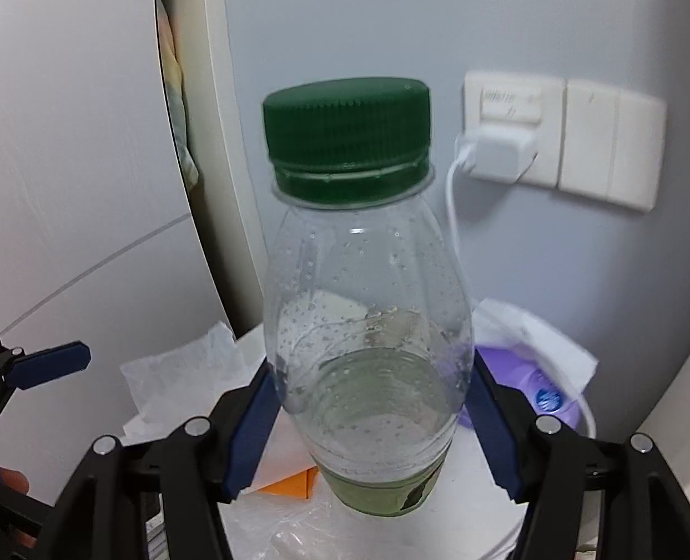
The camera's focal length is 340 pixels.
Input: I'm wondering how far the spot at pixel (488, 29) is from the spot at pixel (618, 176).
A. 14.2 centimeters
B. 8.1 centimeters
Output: A. 14.2 centimeters
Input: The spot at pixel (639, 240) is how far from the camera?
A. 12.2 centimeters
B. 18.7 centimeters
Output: B. 18.7 centimeters
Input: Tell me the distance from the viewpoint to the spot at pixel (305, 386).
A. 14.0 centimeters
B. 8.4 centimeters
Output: B. 8.4 centimeters
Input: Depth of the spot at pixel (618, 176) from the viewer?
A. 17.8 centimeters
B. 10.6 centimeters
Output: A. 17.8 centimeters
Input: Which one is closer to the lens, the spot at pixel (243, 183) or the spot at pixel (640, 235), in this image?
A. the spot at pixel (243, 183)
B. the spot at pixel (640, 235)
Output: B. the spot at pixel (640, 235)
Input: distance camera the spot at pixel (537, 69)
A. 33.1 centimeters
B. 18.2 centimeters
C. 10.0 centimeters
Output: B. 18.2 centimeters
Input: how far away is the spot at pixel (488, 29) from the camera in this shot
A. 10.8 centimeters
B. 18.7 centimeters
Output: B. 18.7 centimeters
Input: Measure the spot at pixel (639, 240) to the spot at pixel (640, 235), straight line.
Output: 0.4 centimeters
